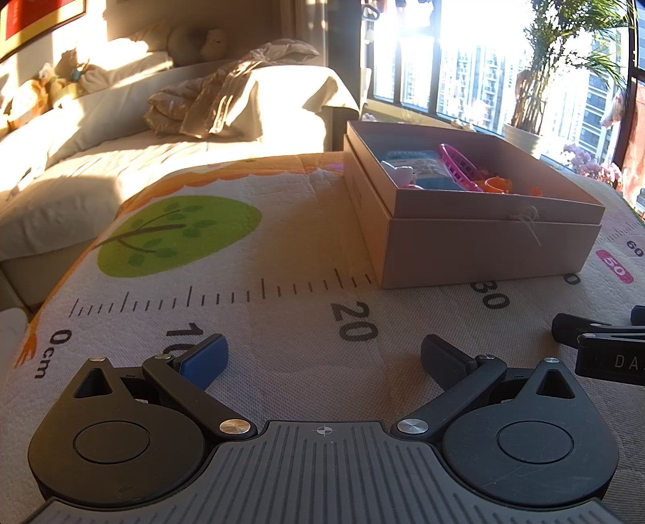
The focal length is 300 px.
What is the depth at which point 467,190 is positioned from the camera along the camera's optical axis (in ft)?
0.764

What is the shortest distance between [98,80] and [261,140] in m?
0.990

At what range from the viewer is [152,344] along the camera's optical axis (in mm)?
149

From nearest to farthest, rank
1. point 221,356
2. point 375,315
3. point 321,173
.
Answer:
point 221,356 < point 375,315 < point 321,173

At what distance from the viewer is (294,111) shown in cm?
78.2

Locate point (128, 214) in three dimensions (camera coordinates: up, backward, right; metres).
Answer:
(0.059, -0.291, -0.223)

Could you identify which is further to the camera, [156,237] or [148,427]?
[156,237]

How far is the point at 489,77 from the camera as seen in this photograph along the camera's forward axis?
200.7 cm

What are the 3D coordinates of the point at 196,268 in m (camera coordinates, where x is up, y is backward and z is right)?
(-0.002, -0.206, -0.092)

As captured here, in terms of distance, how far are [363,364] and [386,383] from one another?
0.016 metres

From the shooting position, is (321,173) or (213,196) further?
(321,173)

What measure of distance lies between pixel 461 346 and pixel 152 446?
15.6 cm

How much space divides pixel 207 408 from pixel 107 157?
1.074m

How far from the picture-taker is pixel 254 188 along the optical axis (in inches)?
12.36

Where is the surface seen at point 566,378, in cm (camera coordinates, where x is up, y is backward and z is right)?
(-3.4, -6.4, 7.3)

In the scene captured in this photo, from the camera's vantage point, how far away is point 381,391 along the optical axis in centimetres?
13.4

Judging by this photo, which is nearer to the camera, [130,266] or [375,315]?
[375,315]

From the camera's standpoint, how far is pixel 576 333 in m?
0.124

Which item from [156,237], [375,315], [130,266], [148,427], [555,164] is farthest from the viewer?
[555,164]

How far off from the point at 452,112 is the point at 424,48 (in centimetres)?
82.1

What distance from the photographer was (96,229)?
2.398ft

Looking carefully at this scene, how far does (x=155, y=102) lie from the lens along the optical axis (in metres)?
0.870

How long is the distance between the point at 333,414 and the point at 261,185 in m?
0.260
